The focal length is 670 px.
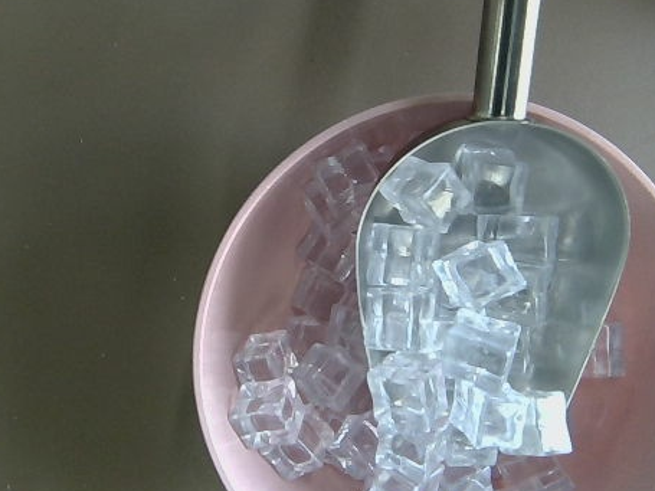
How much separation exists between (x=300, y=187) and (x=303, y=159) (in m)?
0.040

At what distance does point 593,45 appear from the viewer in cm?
36.0

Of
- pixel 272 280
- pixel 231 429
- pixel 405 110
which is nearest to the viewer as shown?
pixel 405 110

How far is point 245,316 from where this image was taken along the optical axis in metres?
0.300

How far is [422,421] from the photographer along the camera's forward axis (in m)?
0.264

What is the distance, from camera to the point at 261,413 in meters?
0.274

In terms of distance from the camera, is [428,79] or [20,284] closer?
[20,284]

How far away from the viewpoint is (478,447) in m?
0.258

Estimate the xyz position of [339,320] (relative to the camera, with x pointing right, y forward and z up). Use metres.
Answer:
(0.005, 0.309, -0.035)

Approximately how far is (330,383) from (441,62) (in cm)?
17.5

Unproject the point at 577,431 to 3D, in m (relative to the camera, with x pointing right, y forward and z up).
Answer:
(0.115, 0.317, -0.086)

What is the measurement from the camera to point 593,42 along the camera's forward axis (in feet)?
1.180

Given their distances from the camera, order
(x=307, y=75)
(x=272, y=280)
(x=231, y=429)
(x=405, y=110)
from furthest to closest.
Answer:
(x=307, y=75) → (x=272, y=280) → (x=231, y=429) → (x=405, y=110)

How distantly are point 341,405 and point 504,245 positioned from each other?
102mm

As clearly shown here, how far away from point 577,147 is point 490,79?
0.039 m

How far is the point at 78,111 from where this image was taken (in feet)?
1.071

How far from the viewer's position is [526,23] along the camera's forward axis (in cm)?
22.3

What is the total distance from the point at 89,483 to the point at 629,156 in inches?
13.04

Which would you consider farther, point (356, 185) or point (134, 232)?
point (134, 232)

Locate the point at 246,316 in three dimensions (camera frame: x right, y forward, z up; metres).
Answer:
(-0.037, 0.302, -0.032)

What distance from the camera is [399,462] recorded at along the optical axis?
270 millimetres

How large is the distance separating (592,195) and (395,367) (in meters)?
0.097

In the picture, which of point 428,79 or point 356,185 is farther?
point 428,79
